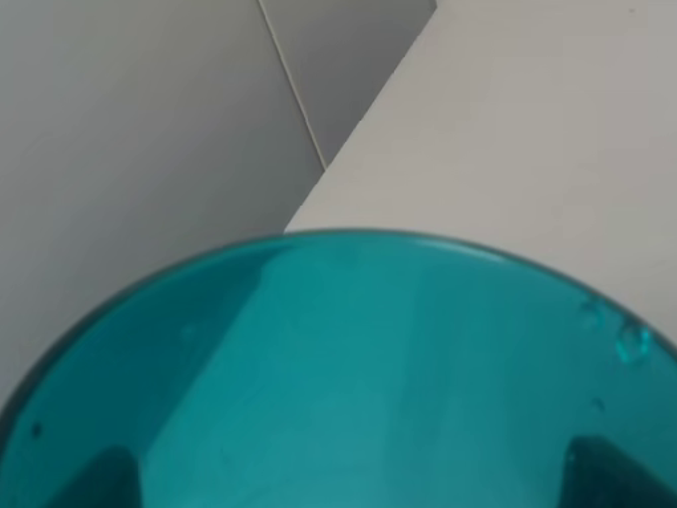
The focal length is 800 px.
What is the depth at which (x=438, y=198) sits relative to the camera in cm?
45.6

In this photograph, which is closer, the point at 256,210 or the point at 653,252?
the point at 653,252

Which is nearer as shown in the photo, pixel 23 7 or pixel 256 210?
pixel 23 7

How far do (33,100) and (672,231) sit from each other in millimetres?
343

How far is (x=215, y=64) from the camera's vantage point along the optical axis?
0.56 meters

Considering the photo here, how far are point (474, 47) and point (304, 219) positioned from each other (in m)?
0.20

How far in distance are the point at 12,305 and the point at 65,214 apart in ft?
0.20

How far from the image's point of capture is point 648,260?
375 mm

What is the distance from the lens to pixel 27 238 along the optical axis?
1.483 ft

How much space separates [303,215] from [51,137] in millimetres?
153

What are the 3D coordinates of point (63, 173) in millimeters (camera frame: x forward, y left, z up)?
(471, 162, 48)

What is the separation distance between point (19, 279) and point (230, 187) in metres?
0.18

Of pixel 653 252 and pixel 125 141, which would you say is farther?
pixel 125 141

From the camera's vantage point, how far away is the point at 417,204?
0.46 m

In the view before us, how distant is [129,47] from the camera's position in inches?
19.90

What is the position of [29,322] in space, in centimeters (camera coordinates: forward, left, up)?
(45.4, 17.5, -3.9)

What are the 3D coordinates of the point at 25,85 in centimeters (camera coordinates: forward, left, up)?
(45.0, 17.5, 9.4)

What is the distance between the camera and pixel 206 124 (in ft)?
1.82

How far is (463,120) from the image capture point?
0.51 metres

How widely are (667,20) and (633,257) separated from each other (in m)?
0.23

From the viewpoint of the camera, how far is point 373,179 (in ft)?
1.60
